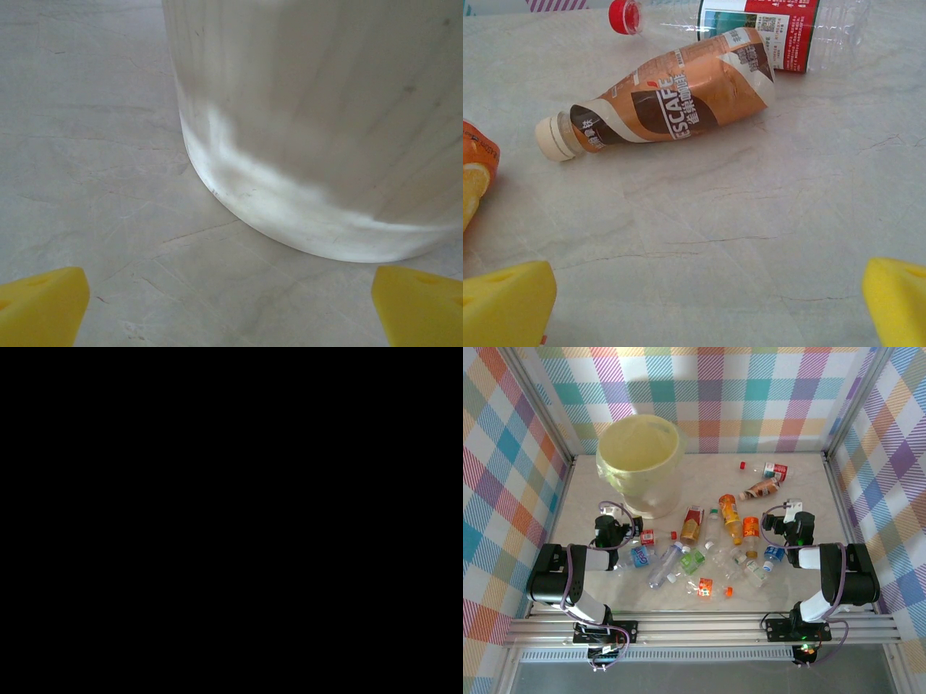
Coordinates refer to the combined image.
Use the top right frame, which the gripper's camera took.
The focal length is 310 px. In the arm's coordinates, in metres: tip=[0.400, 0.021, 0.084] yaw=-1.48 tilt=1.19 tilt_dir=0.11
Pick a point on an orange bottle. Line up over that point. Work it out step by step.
Orange bottle: pixel (471, 174)
Spot straight below the gripper: (719, 334)
Gap right in the picture ≈ -0.143 m
Gap up in the picture ≈ 0.080 m
Picture right, in the arm's axes = (cos(yaw), sin(yaw)) = (cos(-1.48), sin(-1.48)) = (0.091, -0.996)
Picture up, in the arm's axes = (-sin(yaw), cos(yaw)) = (0.996, 0.091)
Move = gap right × picture right + gap up × picture up = -0.143 × (0.091, -0.996) + 0.080 × (0.996, 0.091) = (0.067, 0.150) m
New position = tip + move = (0.400, 0.021) + (0.067, 0.150) = (0.467, 0.171) m
Distance to move = √(0.067² + 0.150²) = 0.164 m
Lined up before moving (within 0.02 m)? 0.164 ≥ 0.02, so no
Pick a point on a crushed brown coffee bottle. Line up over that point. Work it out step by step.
Crushed brown coffee bottle: pixel (683, 99)
Spot straight below the gripper: (719, 334)
Gap right in the picture ≈ -0.015 m
Gap up in the picture ≈ 0.119 m
Picture right, in the arm's axes = (cos(yaw), sin(yaw)) = (cos(-1.48), sin(-1.48)) = (0.091, -0.996)
Picture up, in the arm's axes = (-sin(yaw), cos(yaw)) = (0.996, 0.091)
Move = gap right × picture right + gap up × picture up = -0.015 × (0.091, -0.996) + 0.119 × (0.996, 0.091) = (0.117, 0.026) m
New position = tip + move = (0.400, 0.021) + (0.117, 0.026) = (0.517, 0.047) m
Distance to move = √(0.117² + 0.026²) = 0.120 m
Lined up before moving (within 0.02 m)? 0.120 ≥ 0.02, so no
